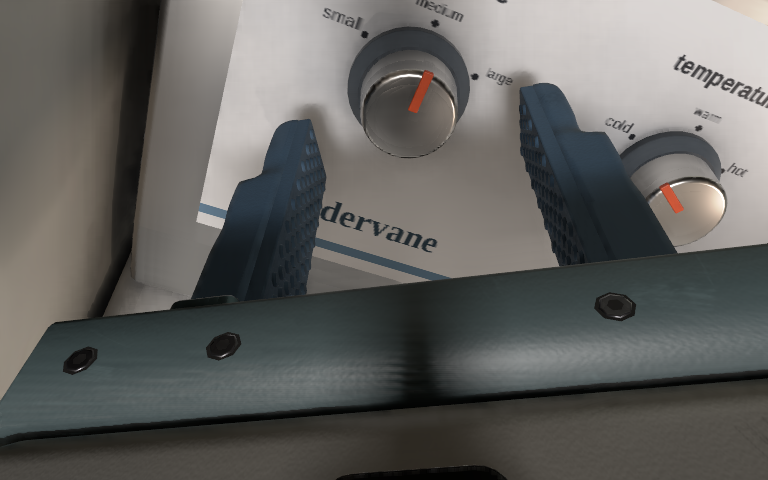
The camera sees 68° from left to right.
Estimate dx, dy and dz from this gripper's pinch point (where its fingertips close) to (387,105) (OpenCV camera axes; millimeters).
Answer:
(-8, -8, 1)

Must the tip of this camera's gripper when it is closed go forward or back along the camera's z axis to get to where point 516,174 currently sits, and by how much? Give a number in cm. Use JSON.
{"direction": "forward", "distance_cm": 4.0}

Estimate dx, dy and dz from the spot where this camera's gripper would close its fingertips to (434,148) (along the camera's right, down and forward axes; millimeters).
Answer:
(6, 2, 9)

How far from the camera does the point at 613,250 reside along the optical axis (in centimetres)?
9.5

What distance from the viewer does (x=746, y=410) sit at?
5.6 centimetres

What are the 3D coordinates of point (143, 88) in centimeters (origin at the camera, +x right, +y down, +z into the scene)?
(-9.4, -5.9, 22.3)

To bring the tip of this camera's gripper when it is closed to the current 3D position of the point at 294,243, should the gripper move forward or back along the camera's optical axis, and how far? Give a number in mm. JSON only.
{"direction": "back", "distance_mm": 36}

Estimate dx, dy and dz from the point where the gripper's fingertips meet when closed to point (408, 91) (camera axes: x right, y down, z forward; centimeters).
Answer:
(-0.3, -1.2, -0.2)

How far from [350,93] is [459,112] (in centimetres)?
3.5

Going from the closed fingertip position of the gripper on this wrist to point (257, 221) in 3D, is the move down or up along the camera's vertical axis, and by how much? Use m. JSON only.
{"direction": "down", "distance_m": 0.026}

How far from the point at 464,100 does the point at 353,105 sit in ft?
0.114

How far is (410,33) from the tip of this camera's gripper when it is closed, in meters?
0.031

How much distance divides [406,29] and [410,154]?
0.119 ft

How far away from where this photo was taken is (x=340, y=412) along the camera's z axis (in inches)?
2.63

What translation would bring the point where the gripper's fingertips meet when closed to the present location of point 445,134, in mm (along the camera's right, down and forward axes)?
(9, -1, 6)

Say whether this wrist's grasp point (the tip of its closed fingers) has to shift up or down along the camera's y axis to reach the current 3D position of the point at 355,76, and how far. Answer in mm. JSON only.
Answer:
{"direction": "up", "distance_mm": 20}

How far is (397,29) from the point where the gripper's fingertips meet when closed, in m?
0.033

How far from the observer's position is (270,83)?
0.182 metres

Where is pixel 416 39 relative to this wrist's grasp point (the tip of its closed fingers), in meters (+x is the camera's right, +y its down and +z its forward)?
(0.000, -0.029, 0.005)

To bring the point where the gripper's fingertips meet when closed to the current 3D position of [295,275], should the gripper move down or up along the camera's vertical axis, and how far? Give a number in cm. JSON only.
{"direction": "down", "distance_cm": 3.8}
